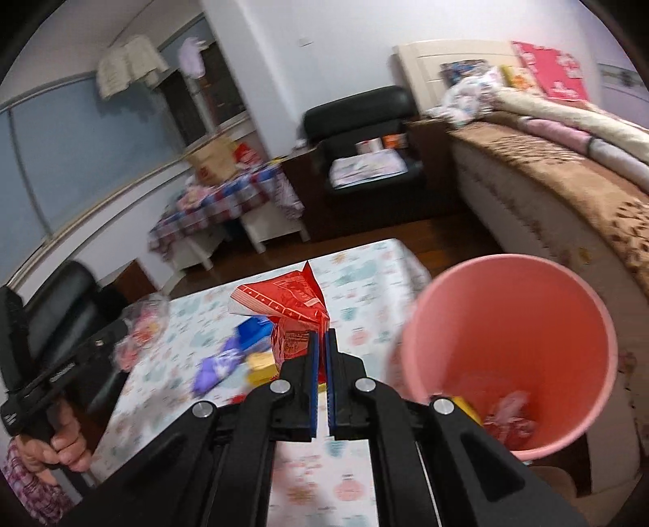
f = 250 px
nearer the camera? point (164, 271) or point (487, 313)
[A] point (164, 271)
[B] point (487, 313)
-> B
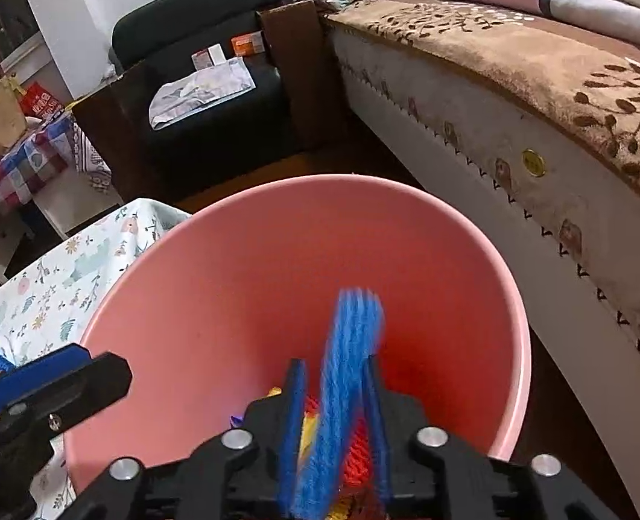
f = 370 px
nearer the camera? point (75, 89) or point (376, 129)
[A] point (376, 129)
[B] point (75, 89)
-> A
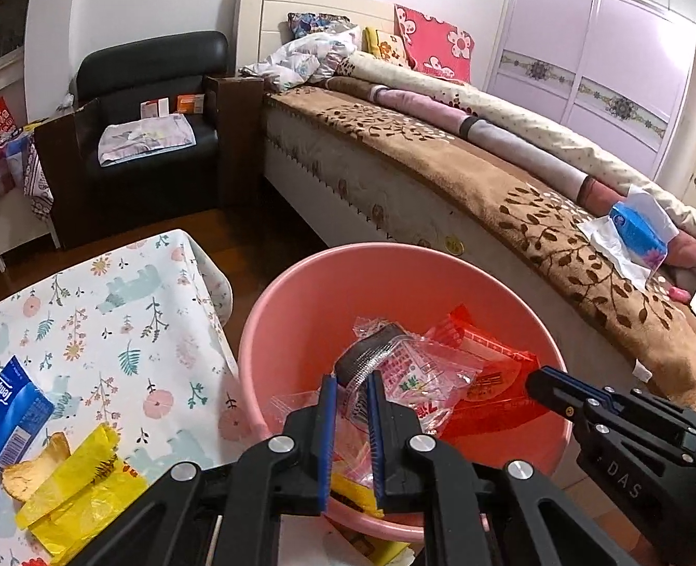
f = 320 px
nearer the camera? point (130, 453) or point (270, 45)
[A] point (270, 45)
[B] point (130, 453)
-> B
